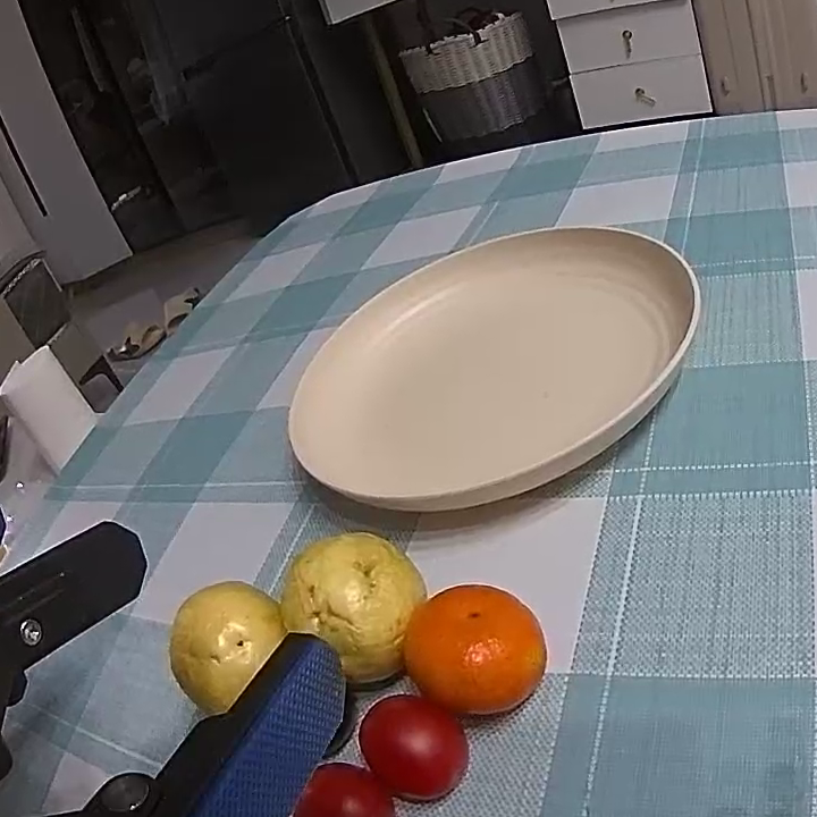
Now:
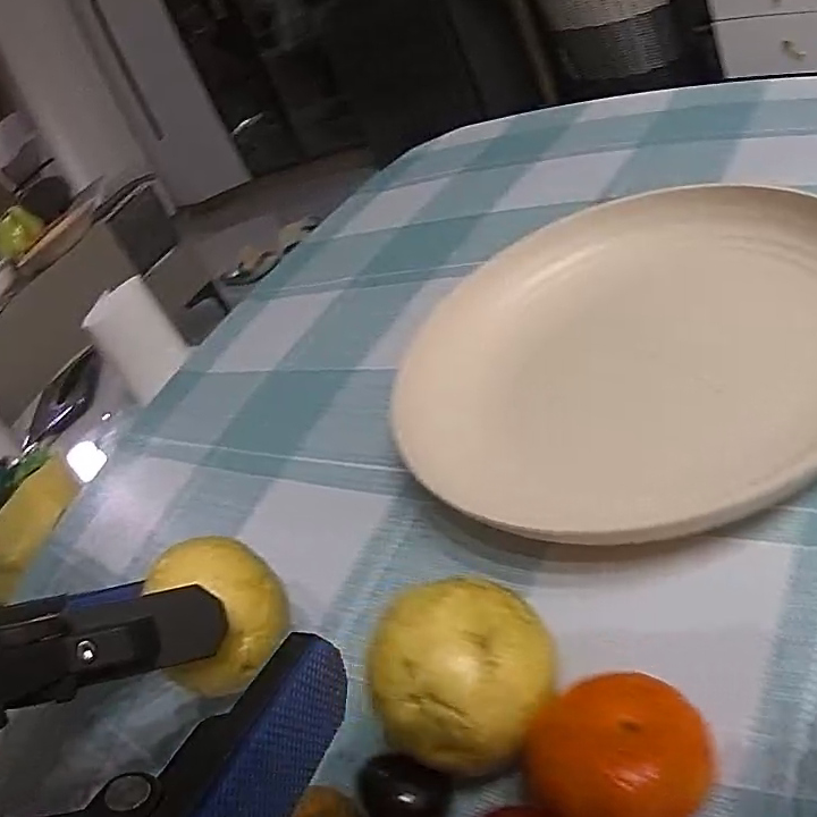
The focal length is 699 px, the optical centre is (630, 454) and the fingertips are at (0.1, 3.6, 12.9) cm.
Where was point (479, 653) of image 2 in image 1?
[363, 578]
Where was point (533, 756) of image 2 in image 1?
[408, 652]
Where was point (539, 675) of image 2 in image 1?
[410, 598]
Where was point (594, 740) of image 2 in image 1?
[449, 629]
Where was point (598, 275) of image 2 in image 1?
[450, 312]
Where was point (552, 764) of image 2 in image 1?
[420, 652]
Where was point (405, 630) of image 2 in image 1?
[307, 566]
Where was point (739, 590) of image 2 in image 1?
[563, 534]
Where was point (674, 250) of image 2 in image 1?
[511, 286]
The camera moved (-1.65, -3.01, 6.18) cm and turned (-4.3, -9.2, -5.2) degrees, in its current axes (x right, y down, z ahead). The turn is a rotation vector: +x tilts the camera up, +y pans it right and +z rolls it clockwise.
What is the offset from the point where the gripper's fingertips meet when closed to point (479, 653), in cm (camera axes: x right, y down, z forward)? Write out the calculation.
Match in image 1: (363, 578)
Lens distortion: large, but it mostly cancels out here
With the camera's turn undone = (363, 578) rotated by (4.3, 9.2, 5.2) degrees = (480, 502)
Parallax in y = 502 - 653 = -151 px
Pixels from centre = 502 - 454 = 48 px
Depth = (focal length * move down - pixels from centre * move ahead) / parallax = (699 * (-3.01) - 48 * 6.18) / (-151) = (-2103.99 - 296.64) / (-151) = -2400.63 / (-151) = 15.9 cm
Right of the camera ~ -3.6 cm
Down from the camera ~ 4.8 cm
Offset = (right, down, depth) - fingertips = (-3.6, 4.8, 15.9) - (0.1, 3.6, 12.9) = (-3.7, 1.2, 3.0) cm
Between the fingers? no
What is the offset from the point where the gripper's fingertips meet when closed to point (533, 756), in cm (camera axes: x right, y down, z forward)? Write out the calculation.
Match in image 1: (408, 652)
Lens distortion: large, but it mostly cancels out here
With the camera's turn undone = (408, 652) rotated by (4.3, 9.2, 5.2) degrees = (516, 575)
Parallax in y = 575 - 756 = -181 px
Pixels from centre = 575 - 454 = 121 px
Depth = (focal length * move down - pixels from centre * move ahead) / parallax = (699 * (-3.01) - 121 * 6.18) / (-181) = (-2103.99 - 747.78) / (-181) = -2851.77 / (-181) = 15.8 cm
Right of the camera ~ -2.3 cm
Down from the camera ~ 7.3 cm
Offset = (right, down, depth) - fingertips = (-2.3, 7.3, 15.8) - (0.1, 3.6, 12.9) = (-2.4, 3.7, 2.9) cm
Between the fingers? no
